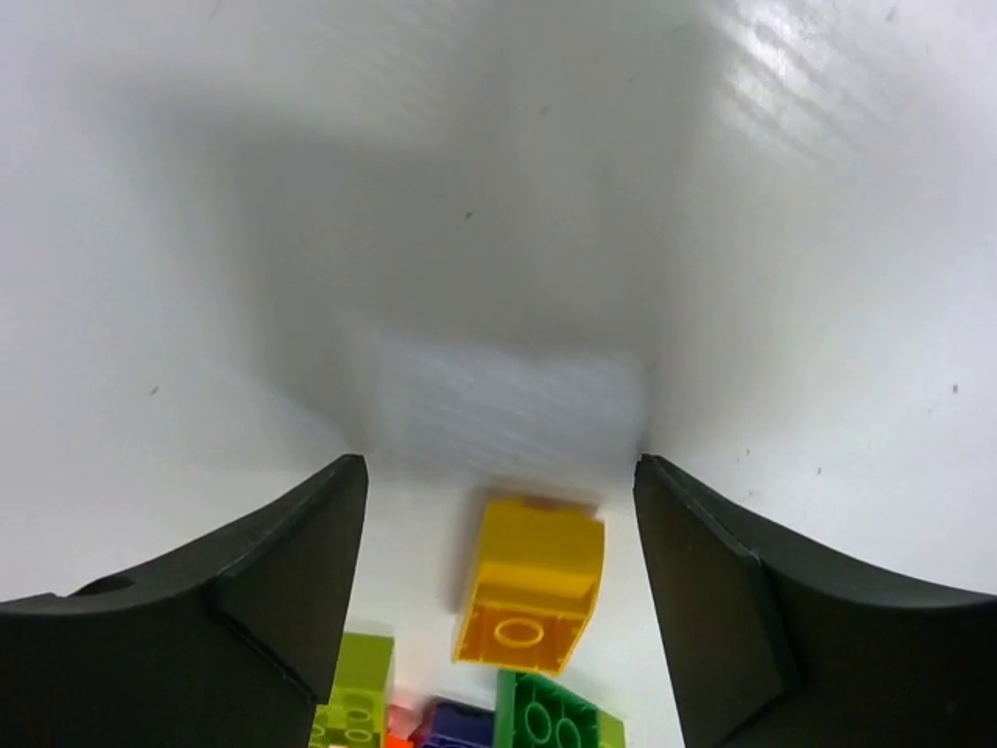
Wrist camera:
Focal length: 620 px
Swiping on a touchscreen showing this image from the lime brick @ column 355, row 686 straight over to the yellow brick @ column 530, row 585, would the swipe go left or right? right
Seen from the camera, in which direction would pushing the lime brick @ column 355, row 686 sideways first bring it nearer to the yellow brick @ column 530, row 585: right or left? right
